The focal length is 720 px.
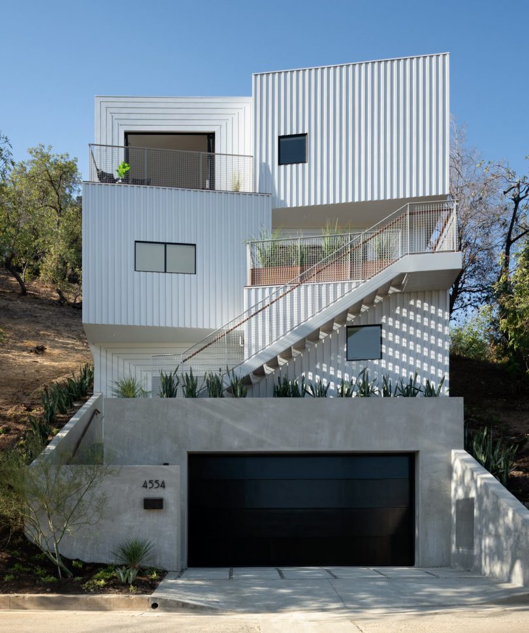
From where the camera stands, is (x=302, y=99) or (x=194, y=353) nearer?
(x=194, y=353)

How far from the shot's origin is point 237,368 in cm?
1758

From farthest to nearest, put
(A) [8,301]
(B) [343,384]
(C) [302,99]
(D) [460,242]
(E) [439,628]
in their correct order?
(A) [8,301] → (D) [460,242] → (C) [302,99] → (B) [343,384] → (E) [439,628]

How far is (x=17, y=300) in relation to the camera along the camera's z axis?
123 ft

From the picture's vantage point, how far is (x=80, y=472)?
543 inches

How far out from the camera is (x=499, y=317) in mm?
24609

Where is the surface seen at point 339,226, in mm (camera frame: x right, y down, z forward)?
(2352, -2800, 22438)

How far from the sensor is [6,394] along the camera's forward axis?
2227 cm

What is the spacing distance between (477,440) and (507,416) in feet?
15.3

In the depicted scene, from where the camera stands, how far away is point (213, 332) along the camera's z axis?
63.2ft

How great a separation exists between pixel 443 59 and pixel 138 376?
12717 mm

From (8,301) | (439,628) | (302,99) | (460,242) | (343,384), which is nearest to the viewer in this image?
(439,628)

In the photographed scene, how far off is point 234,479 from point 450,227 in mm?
8093

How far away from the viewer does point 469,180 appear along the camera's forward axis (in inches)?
1203

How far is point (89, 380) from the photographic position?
22.9 m

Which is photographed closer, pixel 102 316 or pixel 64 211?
pixel 102 316

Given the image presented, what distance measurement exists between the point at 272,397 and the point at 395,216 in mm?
7507

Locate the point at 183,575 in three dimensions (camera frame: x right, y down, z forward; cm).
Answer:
(-158, 508, 1408)

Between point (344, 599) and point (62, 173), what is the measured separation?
37.1 meters

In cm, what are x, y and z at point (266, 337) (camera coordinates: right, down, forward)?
(4, 52, 1820)

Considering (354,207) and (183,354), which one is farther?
(354,207)

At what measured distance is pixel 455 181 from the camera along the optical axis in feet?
101

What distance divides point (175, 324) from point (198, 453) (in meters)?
4.93
